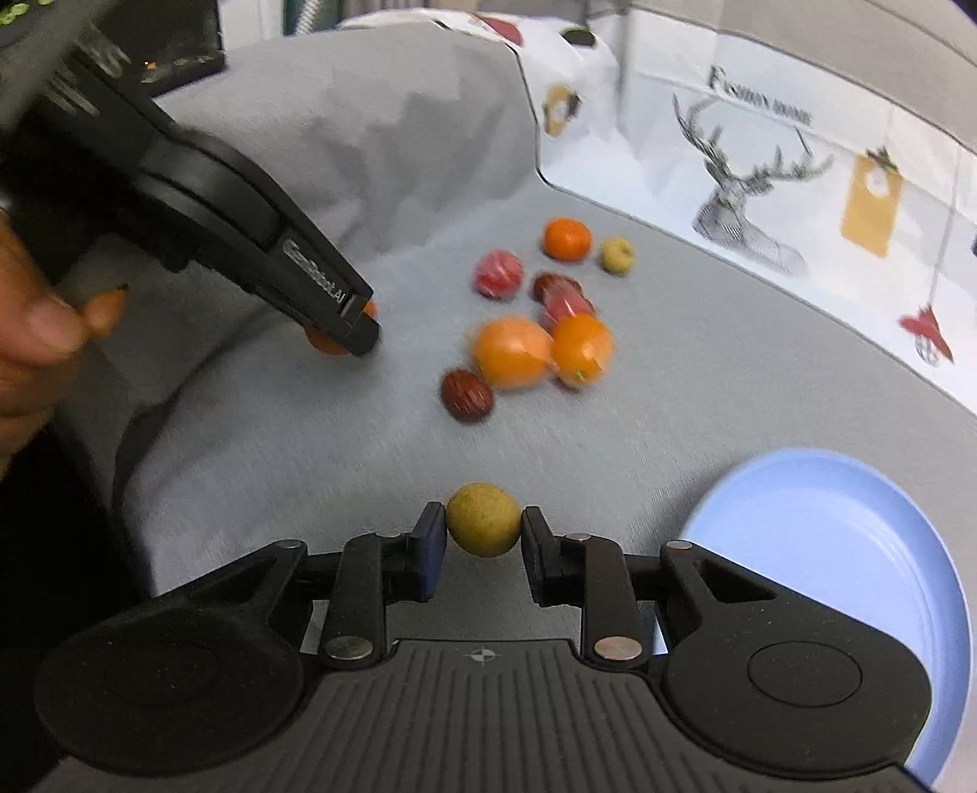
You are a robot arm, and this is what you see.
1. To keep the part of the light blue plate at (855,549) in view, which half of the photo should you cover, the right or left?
left
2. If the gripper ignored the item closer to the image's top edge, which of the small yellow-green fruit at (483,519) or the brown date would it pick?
the small yellow-green fruit
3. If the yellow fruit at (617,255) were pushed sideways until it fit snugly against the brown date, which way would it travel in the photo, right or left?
left
